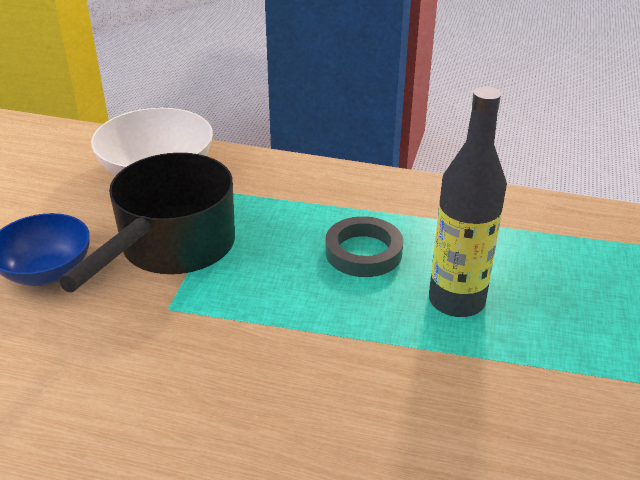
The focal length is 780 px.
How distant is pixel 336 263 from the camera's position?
1080mm

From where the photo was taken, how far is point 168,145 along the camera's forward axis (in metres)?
1.328

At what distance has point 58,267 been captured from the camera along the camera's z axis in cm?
101.3

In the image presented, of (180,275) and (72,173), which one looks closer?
(180,275)

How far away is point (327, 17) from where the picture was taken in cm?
230.8

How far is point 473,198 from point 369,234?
0.270 metres

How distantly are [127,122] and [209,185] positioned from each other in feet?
0.801

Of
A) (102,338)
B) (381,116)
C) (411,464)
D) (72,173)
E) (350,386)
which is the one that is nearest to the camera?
(411,464)

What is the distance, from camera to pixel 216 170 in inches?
44.90

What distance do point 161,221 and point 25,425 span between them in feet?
0.988

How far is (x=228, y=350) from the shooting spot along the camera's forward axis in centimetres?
96.1

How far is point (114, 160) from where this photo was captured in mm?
1277

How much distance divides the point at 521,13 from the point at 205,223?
3.689 m

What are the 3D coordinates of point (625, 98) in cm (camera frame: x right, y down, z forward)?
(136.8, -63.4, 348.4)

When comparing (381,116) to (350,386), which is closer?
(350,386)

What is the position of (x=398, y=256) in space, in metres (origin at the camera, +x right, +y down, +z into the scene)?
(0.109, 0.023, 1.082)

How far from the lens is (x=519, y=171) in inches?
118.05
